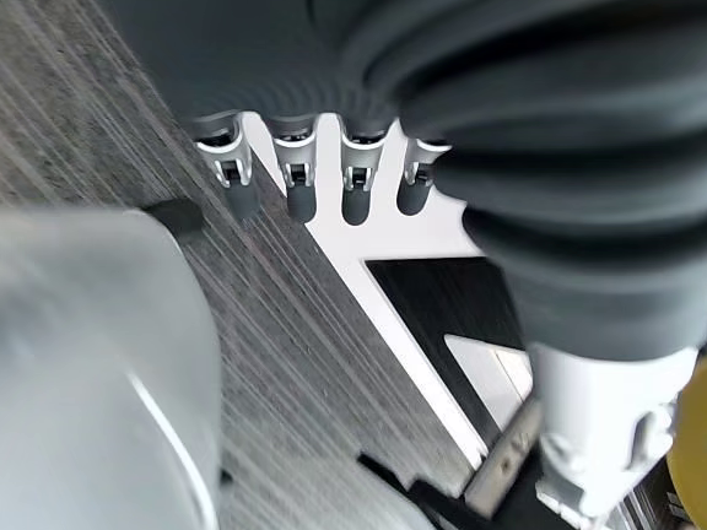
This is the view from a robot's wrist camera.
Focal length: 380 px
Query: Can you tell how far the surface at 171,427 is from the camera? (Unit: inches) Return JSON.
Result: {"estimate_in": 8.2}
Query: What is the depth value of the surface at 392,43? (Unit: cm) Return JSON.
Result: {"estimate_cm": 5.6}
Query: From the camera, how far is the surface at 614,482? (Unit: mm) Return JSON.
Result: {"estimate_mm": 122}
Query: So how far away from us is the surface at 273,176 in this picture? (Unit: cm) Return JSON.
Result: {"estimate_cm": 68.0}
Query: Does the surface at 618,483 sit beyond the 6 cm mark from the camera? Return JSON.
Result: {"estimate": true}
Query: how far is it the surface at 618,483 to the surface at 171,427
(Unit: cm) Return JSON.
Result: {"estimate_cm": 20.6}
